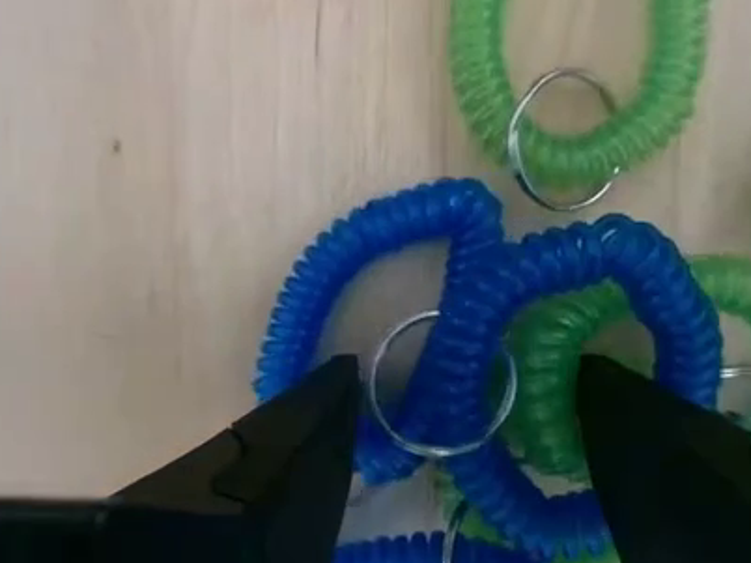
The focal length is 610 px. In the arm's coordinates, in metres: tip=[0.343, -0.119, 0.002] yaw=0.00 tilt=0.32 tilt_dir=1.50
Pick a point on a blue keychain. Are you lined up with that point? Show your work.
Blue keychain: pixel (537, 266)
Going straight down, the gripper lands at: (451, 384)
Offset right in the picture ≈ 0.011 m
Offset up in the picture ≈ 0.022 m
Picture right, in the arm's axes = (cos(yaw), sin(yaw)) = (cos(0.00), sin(0.00)) = (1.000, 0.000)
Picture up, in the arm's axes = (-sin(yaw), cos(yaw)) = (0.000, 1.000)
Move = offset right × picture right + offset up × picture up = 0.011 × (1.000, 0.000) + 0.022 × (0.000, 1.000) = (0.011, 0.022) m
Target = tip + move = (0.343, -0.119) + (0.011, 0.022) = (0.354, -0.097) m
Length of the move = √(0.011² + 0.022²) = 0.025 m
Lined up (within 0.02 m)? 0.025 ≥ 0.02, so no
